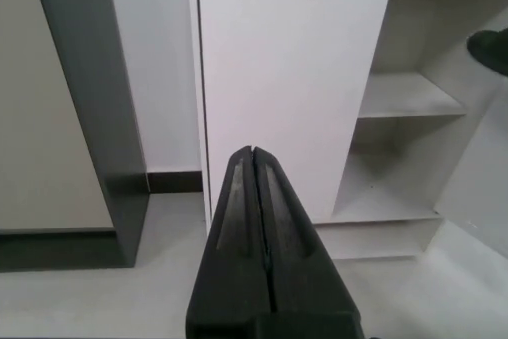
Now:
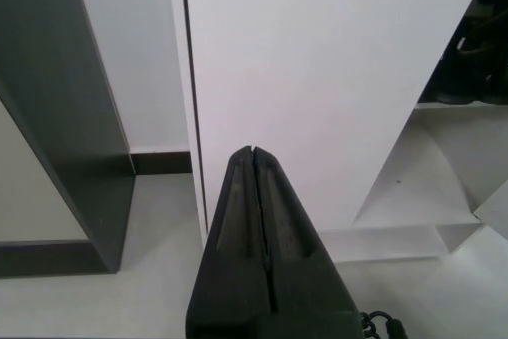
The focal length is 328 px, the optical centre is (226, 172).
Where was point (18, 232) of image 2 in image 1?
[58, 220]
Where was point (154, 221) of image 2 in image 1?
[165, 229]
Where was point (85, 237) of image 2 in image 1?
[111, 226]
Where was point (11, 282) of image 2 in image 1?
[41, 276]
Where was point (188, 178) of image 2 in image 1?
[197, 195]
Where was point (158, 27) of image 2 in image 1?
[176, 67]
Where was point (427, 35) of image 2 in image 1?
[357, 54]
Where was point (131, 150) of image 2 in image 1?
[148, 169]
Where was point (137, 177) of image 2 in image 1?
[151, 195]
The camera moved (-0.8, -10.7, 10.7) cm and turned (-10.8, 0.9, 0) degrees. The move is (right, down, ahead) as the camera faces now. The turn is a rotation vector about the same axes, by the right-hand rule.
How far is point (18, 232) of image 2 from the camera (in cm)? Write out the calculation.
Match in image 1: (58, 220)
Lens distortion: small
Corrected for the turn = (58, 220) rotated by (10.8, -0.9, 0) degrees = (53, 158)
Shift in y = 158 - 232 = -74 px
Pixels from centre = 158 - 172 = -14 px
Depth = (focal length × move down - pixels from centre × move ahead) / shift = (328 × (-10.7) - (-14) × 10.7) / (-74) = (-3509.6 - (-149.8)) / (-74) = -3359.8 / (-74) = 45.4 cm
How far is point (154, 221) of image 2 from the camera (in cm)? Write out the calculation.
Match in image 1: (165, 229)
Lens distortion: small
Corrected for the turn = (165, 229) rotated by (10.8, -0.9, 0) degrees = (161, 167)
Shift in y = 167 - 221 = -54 px
Pixels from centre = 167 - 172 = -5 px
Depth = (focal length × move down - pixels from centre × move ahead) / shift = (328 × (-10.7) - (-5) × 10.7) / (-54) = (-3509.6 - (-53.5)) / (-54) = -3456.1 / (-54) = 64.0 cm
